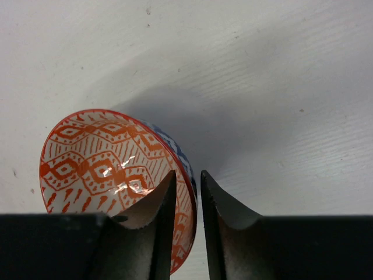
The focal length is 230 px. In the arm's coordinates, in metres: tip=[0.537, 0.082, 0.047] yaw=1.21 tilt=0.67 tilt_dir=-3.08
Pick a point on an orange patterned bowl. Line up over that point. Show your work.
Orange patterned bowl: pixel (105, 169)
Where the gripper would land: (189, 170)
Gap right in the image ≈ -0.072 m
Gap up in the image ≈ -0.012 m
Image right, in the arm's axes = (cos(yaw), sin(yaw)) = (cos(1.21), sin(1.21)) = (0.353, 0.936)
Image up, in the arm's axes = (-sin(yaw), cos(yaw)) = (-0.936, 0.353)
Move = gap right × image right + gap up × image up = -0.072 × (0.353, 0.936) + (-0.012) × (-0.936, 0.353) = (-0.014, -0.072) m
New position = tip + move = (0.537, 0.082) + (-0.014, -0.072) = (0.523, 0.010) m
Length of the move = √((-0.014)² + (-0.072)²) = 0.073 m
Already lined up (within 0.02 m)? 0.073 ≥ 0.02, so no
